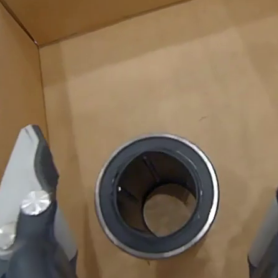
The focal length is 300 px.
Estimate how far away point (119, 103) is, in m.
0.213
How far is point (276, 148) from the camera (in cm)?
18.7
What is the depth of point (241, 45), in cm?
22.0
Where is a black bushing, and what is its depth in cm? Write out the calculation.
Location: (114, 205)
Endpoints: (95, 197), (219, 197)
Size in the image = 219 - 95 = 124 px
True size ≈ 4.9 cm
Distance = focal length * true size / size in the image = 300 * 4.9 / 124 = 11.9 cm
